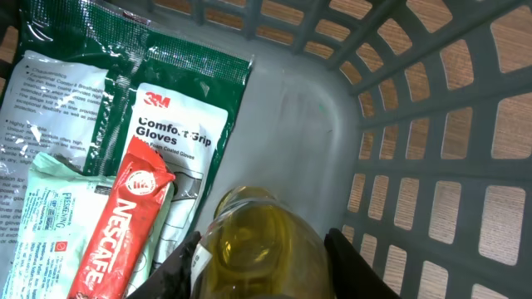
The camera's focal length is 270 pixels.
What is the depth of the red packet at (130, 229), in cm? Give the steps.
True size ≈ 2.6 cm
Edges: (101, 217), (147, 236)
Apparent size = √((147 − 101)² + (236 − 217)²) = 50 px
Distance from the camera = focal length × true size ÷ apparent size = 270 × 2.6 ÷ 50 = 14.0 cm
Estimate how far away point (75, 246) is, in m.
0.148
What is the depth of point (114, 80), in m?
0.170
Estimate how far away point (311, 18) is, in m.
0.154
